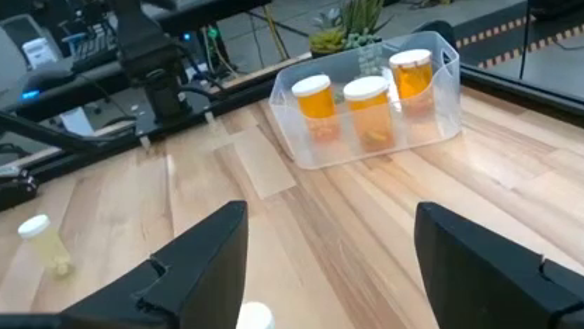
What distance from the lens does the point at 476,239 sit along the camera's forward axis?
3.28 inches

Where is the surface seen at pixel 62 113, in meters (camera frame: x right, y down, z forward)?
(-0.559, -0.126, 1.098)

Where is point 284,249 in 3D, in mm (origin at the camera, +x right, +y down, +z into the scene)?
(-7, 72, 395)

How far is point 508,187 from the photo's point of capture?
1.237 ft

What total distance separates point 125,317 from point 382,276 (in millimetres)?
296

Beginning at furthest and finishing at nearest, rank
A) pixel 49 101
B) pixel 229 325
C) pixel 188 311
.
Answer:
pixel 49 101 → pixel 229 325 → pixel 188 311

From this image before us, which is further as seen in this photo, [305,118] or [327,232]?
[305,118]

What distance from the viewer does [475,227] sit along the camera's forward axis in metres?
0.089

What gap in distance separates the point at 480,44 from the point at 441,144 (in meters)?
2.847

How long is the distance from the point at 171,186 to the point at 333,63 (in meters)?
0.260

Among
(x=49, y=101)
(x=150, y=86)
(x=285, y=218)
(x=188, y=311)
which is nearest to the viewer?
(x=188, y=311)

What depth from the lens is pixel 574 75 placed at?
231.9 cm

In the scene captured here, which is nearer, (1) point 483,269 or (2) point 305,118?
(1) point 483,269

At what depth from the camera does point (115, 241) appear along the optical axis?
1.618 ft

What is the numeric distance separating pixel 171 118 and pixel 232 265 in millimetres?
674

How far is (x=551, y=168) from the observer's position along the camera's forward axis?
1.254ft

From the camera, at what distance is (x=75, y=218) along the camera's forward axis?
1.863 feet

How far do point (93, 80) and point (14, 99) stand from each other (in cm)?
20.2

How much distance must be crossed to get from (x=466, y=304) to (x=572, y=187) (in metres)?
0.331

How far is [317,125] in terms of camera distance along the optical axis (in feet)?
1.558

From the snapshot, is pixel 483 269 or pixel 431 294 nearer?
pixel 483 269

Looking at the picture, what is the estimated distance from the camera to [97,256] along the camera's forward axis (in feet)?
1.557

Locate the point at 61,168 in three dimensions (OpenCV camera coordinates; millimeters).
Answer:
(-364, 5, 716)
